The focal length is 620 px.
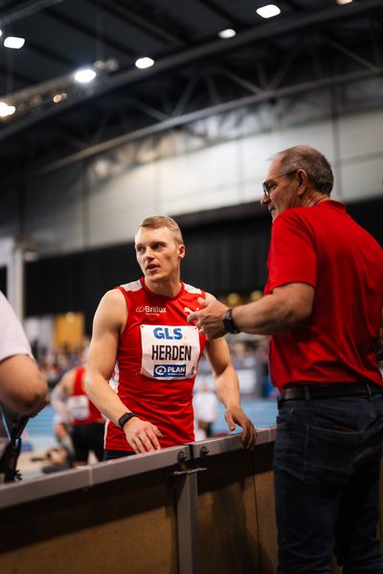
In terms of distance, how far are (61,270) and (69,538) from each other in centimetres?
1841

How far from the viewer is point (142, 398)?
270 cm

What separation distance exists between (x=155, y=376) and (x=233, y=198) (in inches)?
549

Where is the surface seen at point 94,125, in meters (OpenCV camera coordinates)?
(-3.00, -4.98, 19.22)

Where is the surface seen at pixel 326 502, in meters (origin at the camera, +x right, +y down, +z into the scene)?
(0.38, 0.61, 1.76)

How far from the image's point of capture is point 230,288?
16.5 m

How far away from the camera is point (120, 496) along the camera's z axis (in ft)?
5.91

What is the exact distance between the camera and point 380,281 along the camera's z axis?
6.53 feet

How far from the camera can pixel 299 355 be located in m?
1.85

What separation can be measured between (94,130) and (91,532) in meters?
18.6

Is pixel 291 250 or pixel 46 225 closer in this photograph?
pixel 291 250

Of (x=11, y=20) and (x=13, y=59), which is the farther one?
(x=13, y=59)

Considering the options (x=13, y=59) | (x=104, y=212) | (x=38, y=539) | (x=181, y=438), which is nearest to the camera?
(x=38, y=539)

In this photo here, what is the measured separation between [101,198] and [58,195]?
173cm

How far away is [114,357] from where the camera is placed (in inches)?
104

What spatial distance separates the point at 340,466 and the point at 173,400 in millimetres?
1112

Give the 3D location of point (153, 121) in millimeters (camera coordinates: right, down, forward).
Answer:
(-1099, -4800, 18109)

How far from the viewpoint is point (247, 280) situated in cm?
1602

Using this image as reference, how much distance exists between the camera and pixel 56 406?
7.16 metres

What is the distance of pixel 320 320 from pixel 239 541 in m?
0.93

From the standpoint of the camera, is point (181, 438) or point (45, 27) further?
point (45, 27)

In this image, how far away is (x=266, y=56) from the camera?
603 inches

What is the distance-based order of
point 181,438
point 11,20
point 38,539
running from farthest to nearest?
point 11,20
point 181,438
point 38,539
